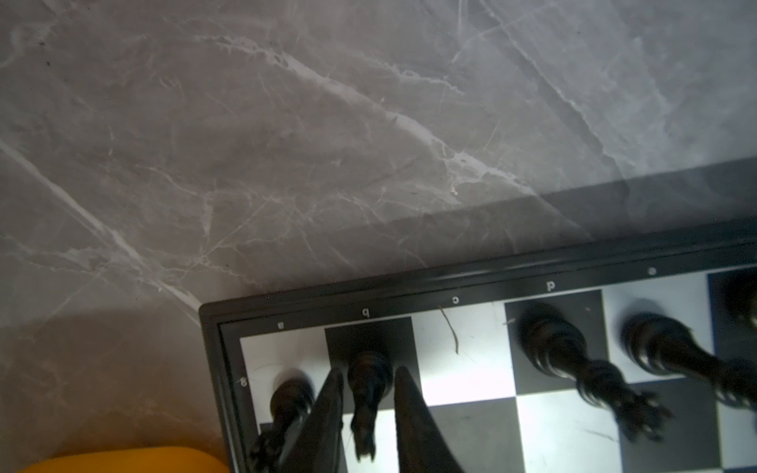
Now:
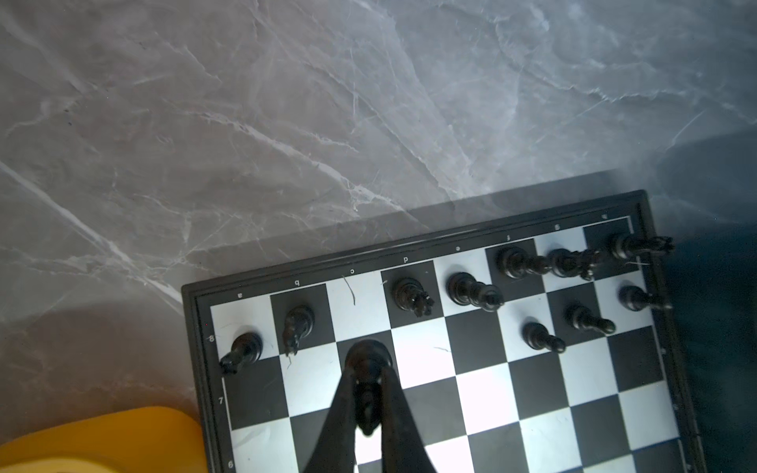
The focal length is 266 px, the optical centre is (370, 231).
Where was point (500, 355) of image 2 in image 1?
[710, 455]
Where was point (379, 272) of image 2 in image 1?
[501, 304]
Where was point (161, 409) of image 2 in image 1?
[188, 455]
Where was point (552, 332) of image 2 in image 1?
out of view
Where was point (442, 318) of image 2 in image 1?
hidden
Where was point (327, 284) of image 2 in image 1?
[413, 318]
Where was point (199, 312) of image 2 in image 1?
[225, 345]
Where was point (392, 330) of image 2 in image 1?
[517, 398]
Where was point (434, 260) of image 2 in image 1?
[603, 290]
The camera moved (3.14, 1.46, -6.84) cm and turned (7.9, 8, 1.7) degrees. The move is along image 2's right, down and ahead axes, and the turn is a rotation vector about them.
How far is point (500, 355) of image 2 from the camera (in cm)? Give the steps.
Match in image 1: (710, 455)
Lens distortion: small, but non-square pixels can throw off triangulation
Depth by eye: about 17.3 cm
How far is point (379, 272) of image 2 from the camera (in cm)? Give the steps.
Match in image 1: (501, 304)
Lens distortion: small
Without the rotation = (501, 304) rotated by (-7.9, -8, -1.7) degrees = (465, 336)
Shift in x = 465 - 379 = 86 px
Pixels from centre = 465 - 370 = 95 px
Depth = (focal length * move right - pixels from centre * move ahead) / shift = (266 * 3.14 - 95 * (-6.84)) / 86 = (835.24 - (-649.8)) / 86 = 1485.04 / 86 = 17.3 cm
